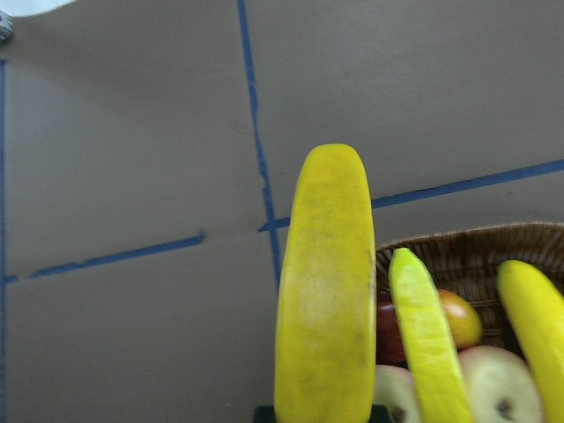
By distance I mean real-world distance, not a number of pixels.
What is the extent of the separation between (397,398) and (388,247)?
127 millimetres

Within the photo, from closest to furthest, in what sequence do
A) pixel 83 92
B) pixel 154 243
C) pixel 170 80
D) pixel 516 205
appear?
pixel 516 205, pixel 154 243, pixel 170 80, pixel 83 92

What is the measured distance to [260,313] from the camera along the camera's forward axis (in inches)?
17.54

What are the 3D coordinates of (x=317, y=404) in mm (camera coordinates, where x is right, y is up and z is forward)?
(10, -58, 122)

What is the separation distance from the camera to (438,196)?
1.358 feet

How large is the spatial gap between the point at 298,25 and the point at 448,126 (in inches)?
8.64

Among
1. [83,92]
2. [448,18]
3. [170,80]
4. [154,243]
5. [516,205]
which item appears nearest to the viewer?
[516,205]

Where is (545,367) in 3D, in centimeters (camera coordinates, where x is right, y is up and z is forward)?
(18.4, -11.1, 28.4)

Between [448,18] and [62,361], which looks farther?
[62,361]

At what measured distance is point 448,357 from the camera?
0.954 feet

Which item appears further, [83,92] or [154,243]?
[83,92]

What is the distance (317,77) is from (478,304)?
0.297 metres

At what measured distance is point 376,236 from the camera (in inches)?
16.72

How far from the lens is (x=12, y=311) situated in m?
0.544

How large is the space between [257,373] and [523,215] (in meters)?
0.310

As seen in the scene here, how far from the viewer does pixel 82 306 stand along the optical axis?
20.22 inches

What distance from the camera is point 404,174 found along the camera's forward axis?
1.404ft

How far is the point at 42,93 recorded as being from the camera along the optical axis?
60.1 centimetres

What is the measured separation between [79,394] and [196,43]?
0.465 metres

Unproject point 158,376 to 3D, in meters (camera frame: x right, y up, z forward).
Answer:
(-0.143, -0.191, 0.467)

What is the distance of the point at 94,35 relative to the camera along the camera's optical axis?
0.592 m

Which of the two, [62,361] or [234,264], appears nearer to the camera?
[234,264]

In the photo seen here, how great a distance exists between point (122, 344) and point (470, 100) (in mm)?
477
